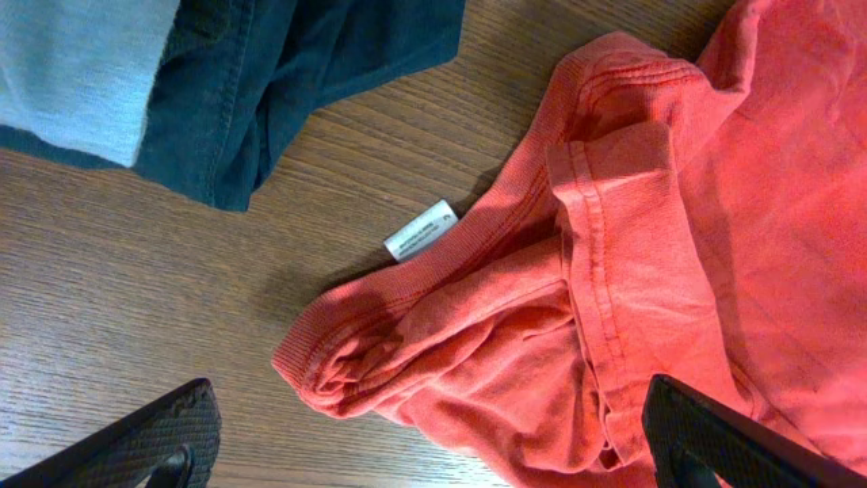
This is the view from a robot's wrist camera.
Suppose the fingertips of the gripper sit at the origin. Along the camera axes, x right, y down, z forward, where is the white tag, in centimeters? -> -0.5, -4.1, 10.2
